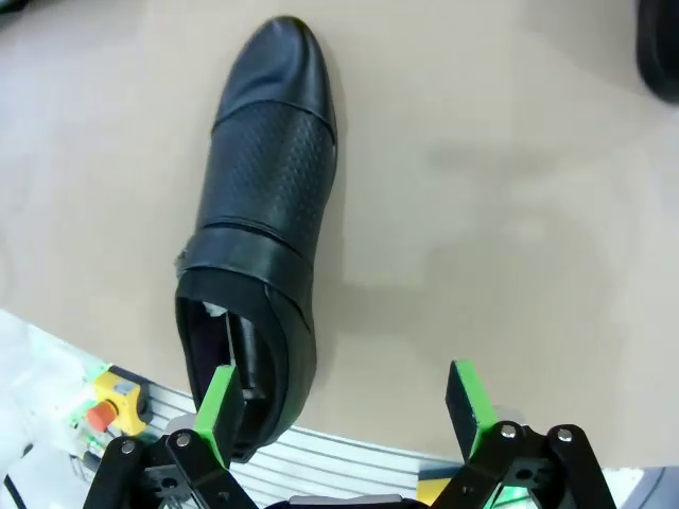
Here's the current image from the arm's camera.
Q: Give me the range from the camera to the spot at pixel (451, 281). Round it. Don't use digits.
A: twenty-five centimetres
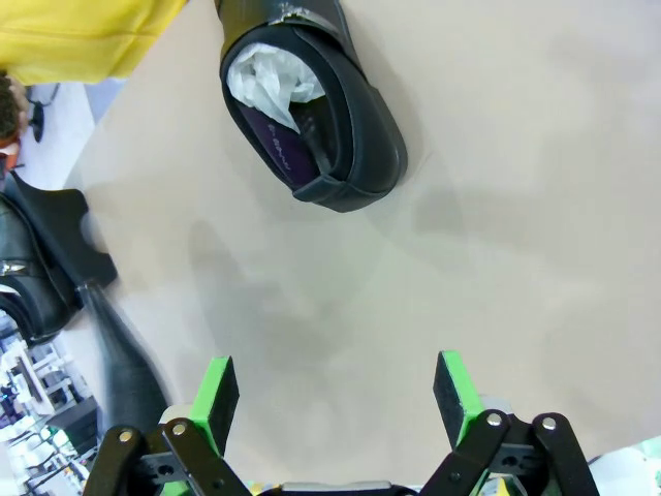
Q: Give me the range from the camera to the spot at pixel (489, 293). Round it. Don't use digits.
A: twenty-seven centimetres
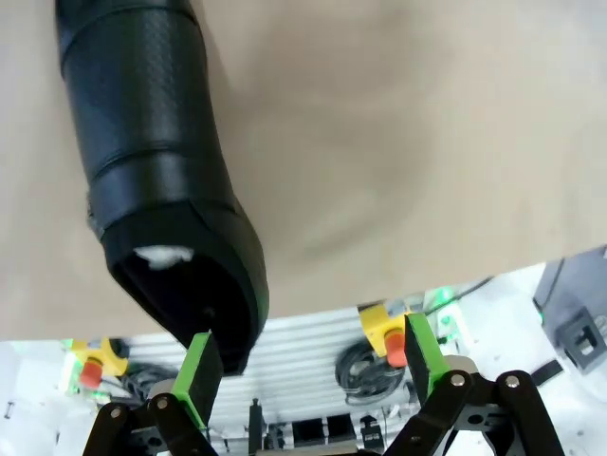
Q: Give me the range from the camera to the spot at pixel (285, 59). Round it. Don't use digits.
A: eighteen centimetres
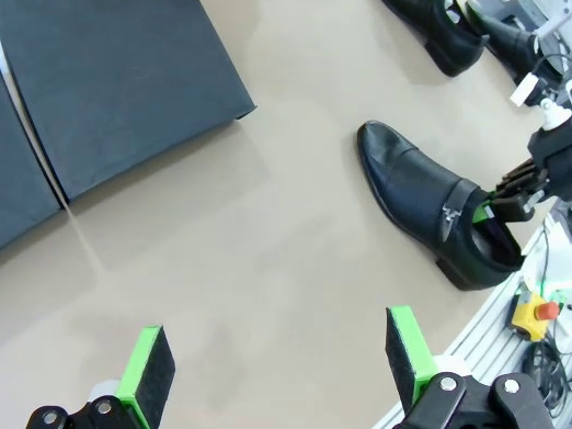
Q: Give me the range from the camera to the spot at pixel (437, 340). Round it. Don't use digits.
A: forty-eight centimetres
